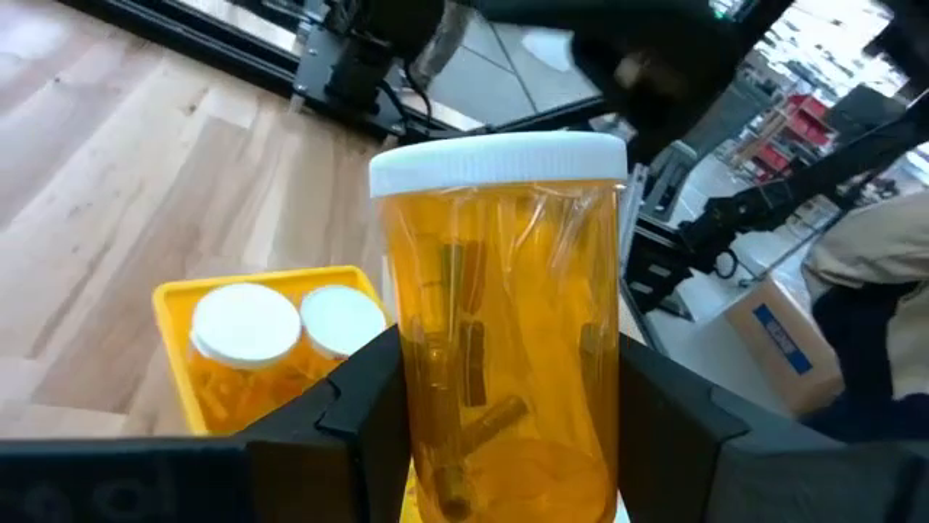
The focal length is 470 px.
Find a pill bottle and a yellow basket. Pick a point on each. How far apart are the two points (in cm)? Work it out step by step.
Pill bottle: pixel (501, 320), depth ≈ 7.6 cm
Yellow basket: pixel (174, 313), depth ≈ 21.1 cm
Offset across the image ≈ 13.8 cm
Depth offset = 21.1 − 7.6 = 13.5 cm
Distance = √(offset across the image² + depth offset²) = √(13.8² + 13.5²) = 19.3 cm
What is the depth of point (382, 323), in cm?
25.4
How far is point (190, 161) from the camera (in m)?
0.36
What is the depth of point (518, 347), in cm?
7.7
